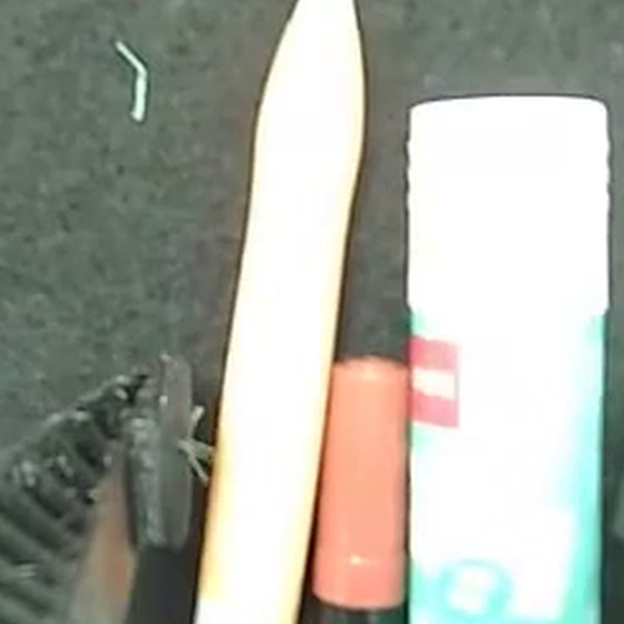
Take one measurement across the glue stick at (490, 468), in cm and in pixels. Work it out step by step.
True span ≈ 1.8 cm
Endpoints: (410, 468), (596, 469)
Apparent span = √((596 − 410)² + (469 − 468)²) = 186 px
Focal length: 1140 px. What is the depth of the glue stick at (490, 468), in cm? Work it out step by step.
Depth = focal length × true span / apparent span = 1140 × 1.8 / 186 = 11.0 cm
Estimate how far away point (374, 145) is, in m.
0.14
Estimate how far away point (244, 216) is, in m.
0.14
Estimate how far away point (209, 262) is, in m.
0.14
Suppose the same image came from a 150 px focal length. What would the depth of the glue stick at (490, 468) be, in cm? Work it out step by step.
Depth = focal length × true span / apparent span = 150 × 1.8 / 186 = 1.5 cm
